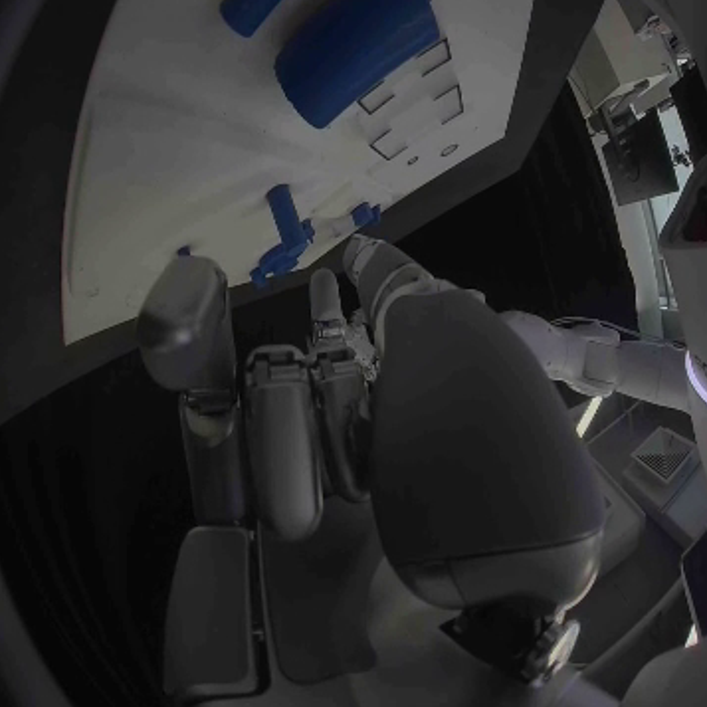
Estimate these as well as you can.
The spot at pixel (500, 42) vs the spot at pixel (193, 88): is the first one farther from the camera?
yes
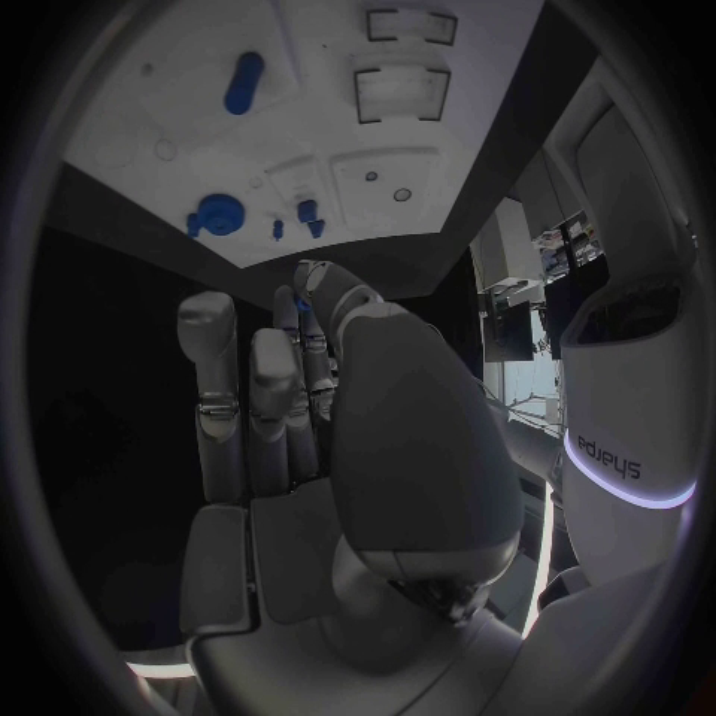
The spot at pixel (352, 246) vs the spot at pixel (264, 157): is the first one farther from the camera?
yes
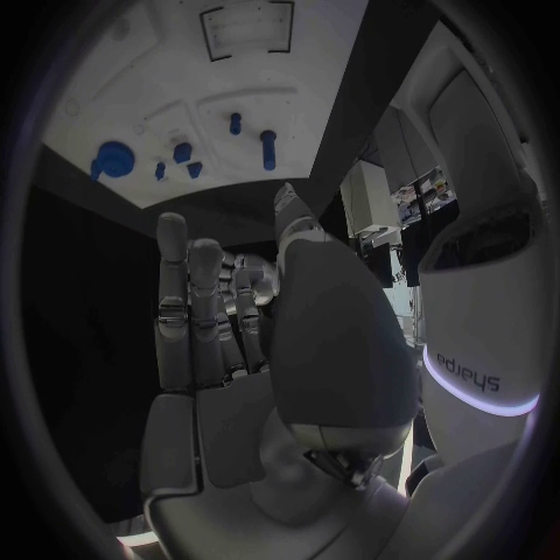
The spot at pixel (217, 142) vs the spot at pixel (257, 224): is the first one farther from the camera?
no
